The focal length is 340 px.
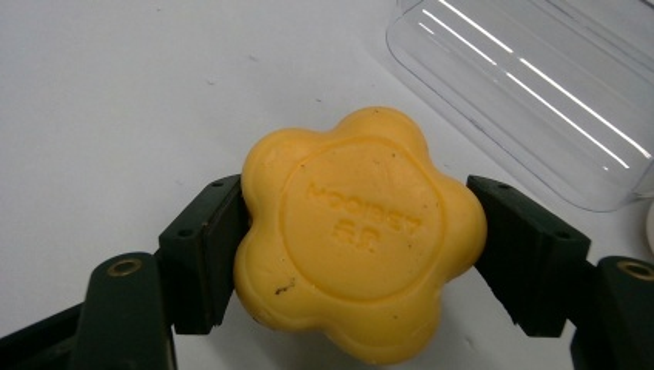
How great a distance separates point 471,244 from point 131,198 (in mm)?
114

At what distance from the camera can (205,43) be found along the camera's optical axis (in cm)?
15.1

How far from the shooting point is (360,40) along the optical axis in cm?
15.8

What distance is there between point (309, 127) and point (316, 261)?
7.9cm

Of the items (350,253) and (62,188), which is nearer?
(350,253)

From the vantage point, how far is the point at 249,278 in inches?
2.81

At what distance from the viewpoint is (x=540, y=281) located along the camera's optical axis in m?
0.068

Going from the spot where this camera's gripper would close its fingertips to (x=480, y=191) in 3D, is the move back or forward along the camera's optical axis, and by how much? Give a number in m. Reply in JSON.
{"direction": "back", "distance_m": 0.026}

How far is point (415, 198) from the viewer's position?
70 millimetres

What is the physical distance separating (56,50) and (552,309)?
0.648 ft

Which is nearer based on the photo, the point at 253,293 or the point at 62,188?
the point at 253,293

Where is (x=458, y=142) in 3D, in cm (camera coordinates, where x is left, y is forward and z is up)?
(-5.6, 14.1, 1.8)

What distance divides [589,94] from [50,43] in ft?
0.802

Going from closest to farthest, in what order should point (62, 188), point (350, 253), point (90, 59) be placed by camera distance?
point (350, 253), point (62, 188), point (90, 59)

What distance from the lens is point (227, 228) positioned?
0.077m

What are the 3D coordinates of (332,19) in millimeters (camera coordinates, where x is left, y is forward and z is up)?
(-3, 162, 80)

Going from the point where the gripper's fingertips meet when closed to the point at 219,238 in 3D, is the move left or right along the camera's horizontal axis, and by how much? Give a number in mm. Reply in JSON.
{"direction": "left", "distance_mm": 32}

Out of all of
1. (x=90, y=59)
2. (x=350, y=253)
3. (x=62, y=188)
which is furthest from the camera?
(x=90, y=59)

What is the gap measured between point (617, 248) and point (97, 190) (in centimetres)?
19.7

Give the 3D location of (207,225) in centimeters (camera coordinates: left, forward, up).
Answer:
(2.5, 7.0, -0.9)

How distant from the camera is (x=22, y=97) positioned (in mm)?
133

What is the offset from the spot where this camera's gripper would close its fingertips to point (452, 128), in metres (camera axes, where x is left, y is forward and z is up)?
(-0.045, 0.031, 0.031)

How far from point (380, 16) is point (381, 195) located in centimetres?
12.9

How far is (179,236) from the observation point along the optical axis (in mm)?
66

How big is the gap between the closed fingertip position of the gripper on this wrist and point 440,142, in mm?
54

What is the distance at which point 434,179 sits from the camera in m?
0.072

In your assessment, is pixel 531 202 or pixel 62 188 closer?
pixel 531 202
